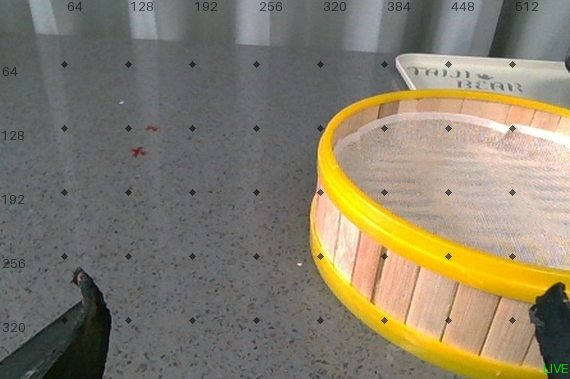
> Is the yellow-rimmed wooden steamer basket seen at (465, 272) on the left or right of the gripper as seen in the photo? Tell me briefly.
Right, as far as I can tell.
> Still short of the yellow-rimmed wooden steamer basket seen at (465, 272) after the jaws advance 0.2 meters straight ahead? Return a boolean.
false
